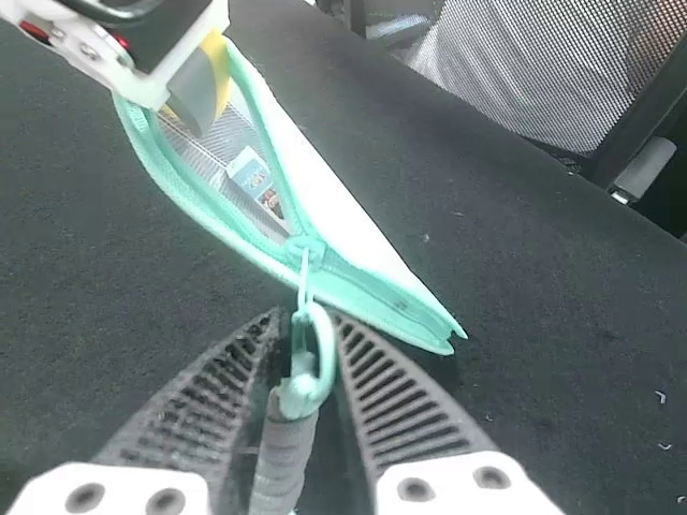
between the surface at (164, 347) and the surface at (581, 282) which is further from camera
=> the surface at (581, 282)
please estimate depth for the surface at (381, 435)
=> 8.9 cm
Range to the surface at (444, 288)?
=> 34.2 cm
